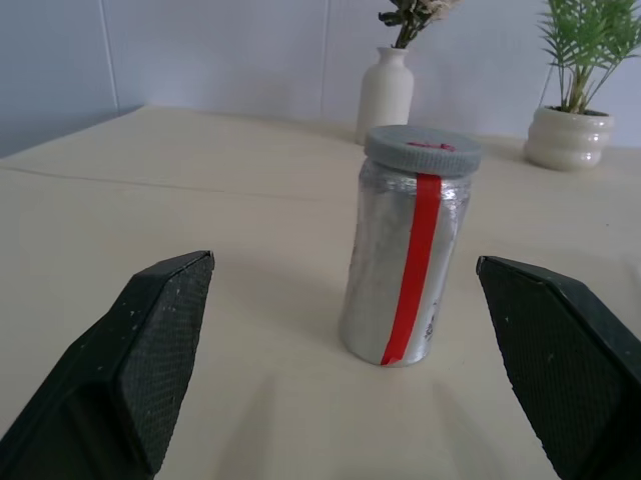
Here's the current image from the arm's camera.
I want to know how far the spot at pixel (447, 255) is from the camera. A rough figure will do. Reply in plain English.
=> The depth at the spot at pixel (447, 255) is 19 cm.
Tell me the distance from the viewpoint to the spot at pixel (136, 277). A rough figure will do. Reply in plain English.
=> Along the camera's viewing axis, the spot at pixel (136, 277) is 8 cm out.
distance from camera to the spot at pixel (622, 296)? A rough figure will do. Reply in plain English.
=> In this image, the depth of the spot at pixel (622, 296) is roughly 29 cm.
